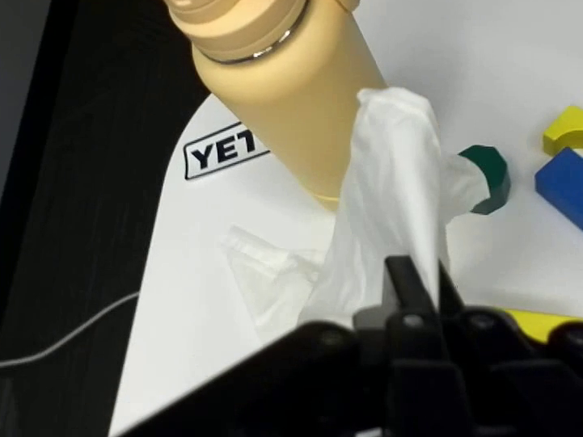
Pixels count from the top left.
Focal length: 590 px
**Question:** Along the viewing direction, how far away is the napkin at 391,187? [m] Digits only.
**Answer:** 0.165

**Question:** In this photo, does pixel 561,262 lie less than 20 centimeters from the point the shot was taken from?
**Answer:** No

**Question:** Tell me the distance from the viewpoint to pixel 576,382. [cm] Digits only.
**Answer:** 9.8

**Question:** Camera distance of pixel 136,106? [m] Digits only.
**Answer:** 1.575

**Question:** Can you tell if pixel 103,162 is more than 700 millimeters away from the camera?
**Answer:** Yes

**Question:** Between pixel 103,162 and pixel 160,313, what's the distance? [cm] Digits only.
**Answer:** 113.2

